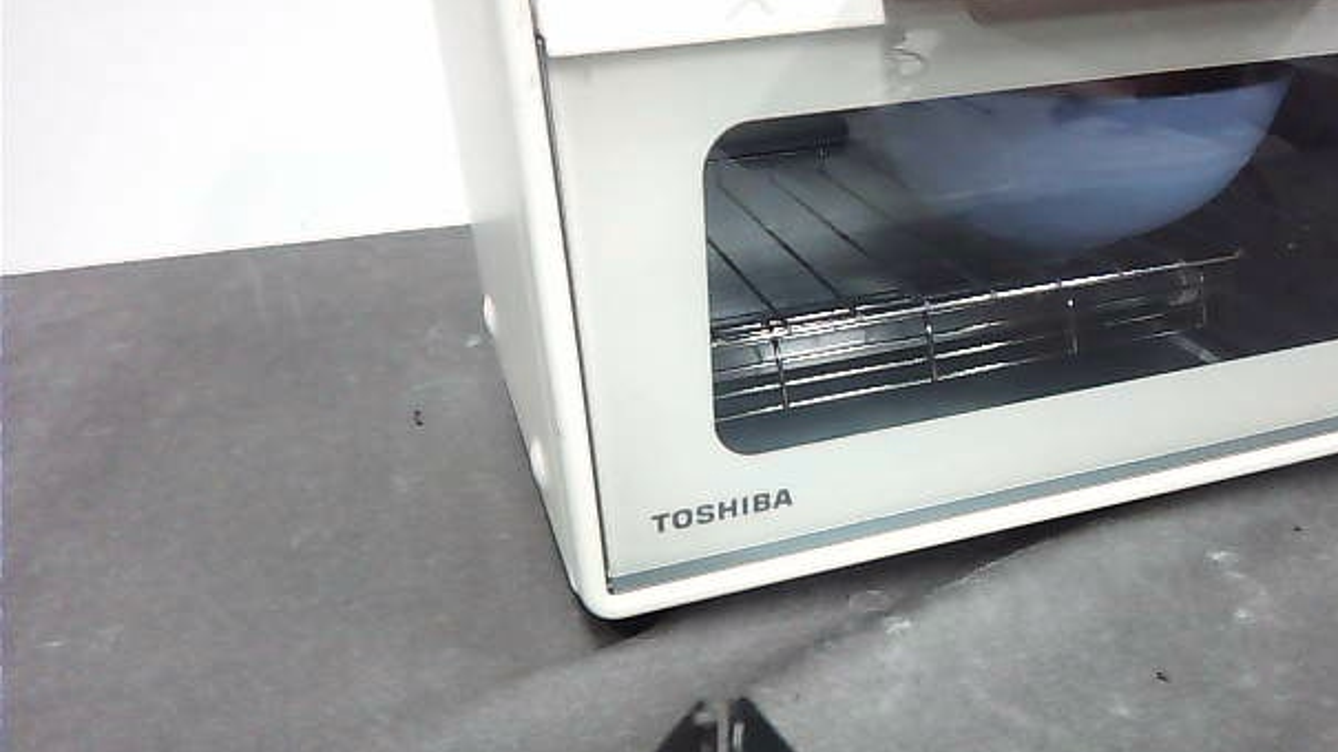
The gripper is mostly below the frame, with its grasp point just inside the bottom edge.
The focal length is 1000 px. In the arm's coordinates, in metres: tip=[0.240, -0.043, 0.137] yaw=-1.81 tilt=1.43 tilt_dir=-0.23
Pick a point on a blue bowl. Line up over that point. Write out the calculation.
Blue bowl: at (1069, 169)
Going straight down, the gripper lands: below the image
Gap right in the image ≈ 0.105 m
Gap up in the image ≈ 0.221 m
Image right, in the arm's axes = (cos(yaw), sin(yaw)) = (cos(-1.81), sin(-1.81)) = (-0.237, -0.972)
Image up, in the arm's axes = (-sin(yaw), cos(yaw)) = (0.972, -0.237)
Move = gap right · image right + gap up · image up = 0.105 · (-0.237, -0.972) + 0.221 · (0.972, -0.237) = (0.190, -0.154) m
Target = tip + move = (0.240, -0.043) + (0.190, -0.154) = (0.430, -0.197) m
Length of the move = √(0.190² + (-0.154)²) = 0.245 m
Lined up before moving (within 0.02 m)? 0.245 ≥ 0.02, so no
